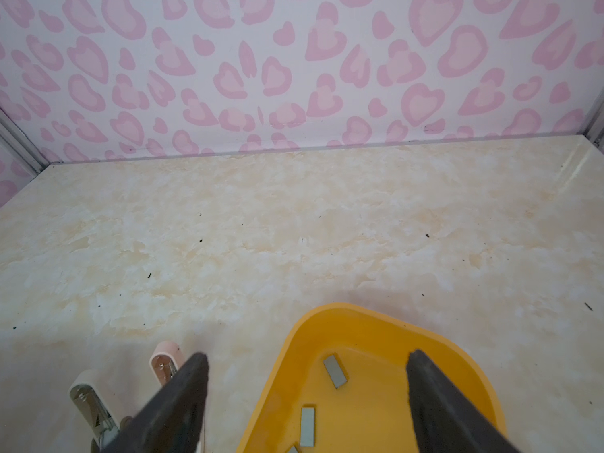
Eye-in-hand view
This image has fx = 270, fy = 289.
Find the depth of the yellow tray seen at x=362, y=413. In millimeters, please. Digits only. 246
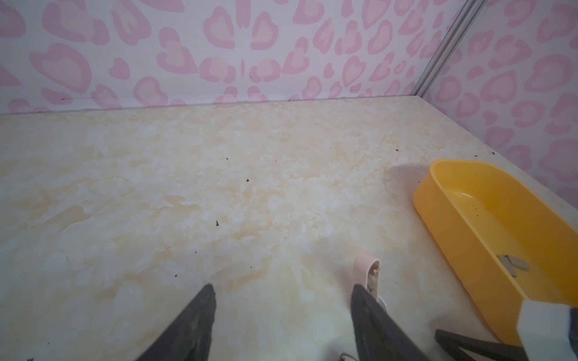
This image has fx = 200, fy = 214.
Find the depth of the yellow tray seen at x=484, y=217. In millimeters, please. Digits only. 343
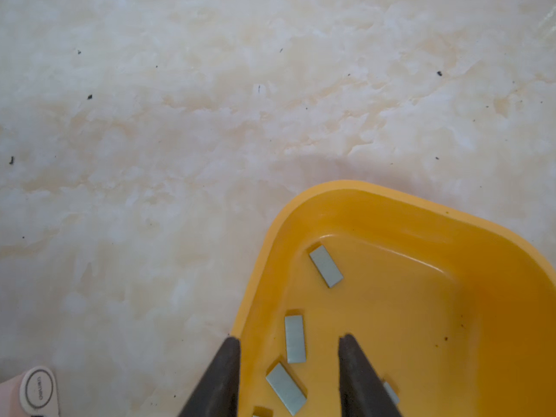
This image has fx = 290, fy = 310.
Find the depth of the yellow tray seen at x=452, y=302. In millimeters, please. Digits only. 204
